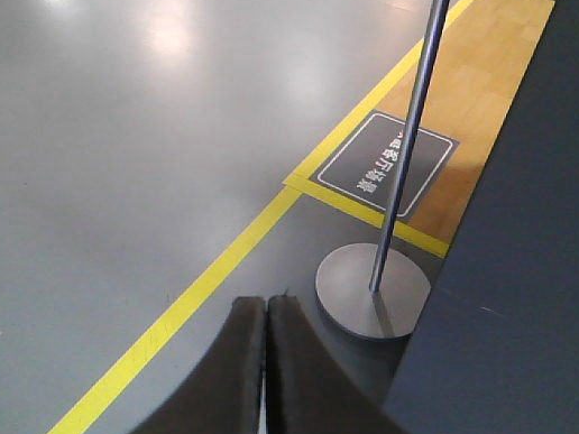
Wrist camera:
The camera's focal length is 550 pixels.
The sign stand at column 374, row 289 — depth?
124.5 centimeters
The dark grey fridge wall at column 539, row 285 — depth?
57.2 centimeters
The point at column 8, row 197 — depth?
144.9 centimeters
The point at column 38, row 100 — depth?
178.0 centimeters
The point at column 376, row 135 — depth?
172.7 centimeters
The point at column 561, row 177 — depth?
49.2 centimeters
